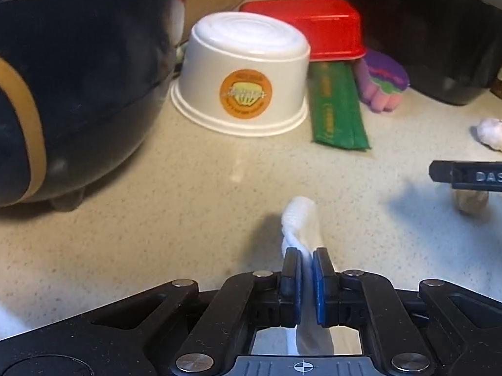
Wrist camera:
**Question:** The white paper cup at <242, 82> width?
[A] 188 mm
[B] 287 mm
[C] 81 mm
[D] 123 mm
**Answer:** D

**Question:** Which is closer: the white paper cup at <242, 82>, the black appliance at <438, 9>?
[A] the white paper cup
[B] the black appliance
**Answer:** A

